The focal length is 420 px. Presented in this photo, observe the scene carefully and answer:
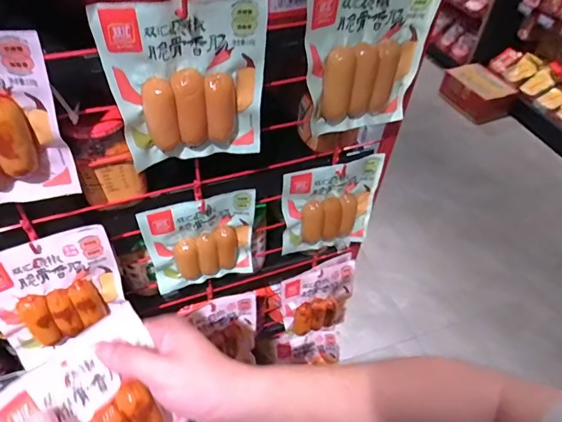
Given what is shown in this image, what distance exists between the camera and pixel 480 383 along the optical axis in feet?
1.192

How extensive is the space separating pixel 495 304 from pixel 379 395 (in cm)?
163.6

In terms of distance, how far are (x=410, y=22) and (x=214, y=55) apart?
18.7 cm

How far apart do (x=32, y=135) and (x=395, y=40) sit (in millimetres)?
332

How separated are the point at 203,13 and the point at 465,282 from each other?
1.823 metres

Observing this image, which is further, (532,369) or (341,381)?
(532,369)

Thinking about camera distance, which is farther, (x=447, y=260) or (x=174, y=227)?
(x=447, y=260)

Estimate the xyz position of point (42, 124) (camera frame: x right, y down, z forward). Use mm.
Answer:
(-185, -68, 317)

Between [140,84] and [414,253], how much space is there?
178.8 centimetres

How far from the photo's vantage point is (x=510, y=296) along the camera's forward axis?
180.8cm

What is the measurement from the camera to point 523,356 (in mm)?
1618

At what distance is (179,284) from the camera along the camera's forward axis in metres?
0.535

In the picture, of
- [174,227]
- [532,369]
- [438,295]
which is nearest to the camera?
[174,227]

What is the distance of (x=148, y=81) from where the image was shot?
33.9 cm

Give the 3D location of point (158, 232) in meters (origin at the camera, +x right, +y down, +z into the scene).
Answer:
(-0.137, 0.024, 0.461)

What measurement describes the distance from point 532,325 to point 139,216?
177.9 cm

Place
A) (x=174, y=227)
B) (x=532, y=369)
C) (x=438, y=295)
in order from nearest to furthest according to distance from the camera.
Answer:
(x=174, y=227), (x=532, y=369), (x=438, y=295)

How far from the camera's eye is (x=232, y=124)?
1.268 feet

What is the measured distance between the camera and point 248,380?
339 millimetres

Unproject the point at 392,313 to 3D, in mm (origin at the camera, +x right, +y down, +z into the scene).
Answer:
(450, 416, 1735)

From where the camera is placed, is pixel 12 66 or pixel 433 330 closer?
pixel 12 66

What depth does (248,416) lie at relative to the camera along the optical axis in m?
0.337

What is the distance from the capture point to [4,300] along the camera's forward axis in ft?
1.337
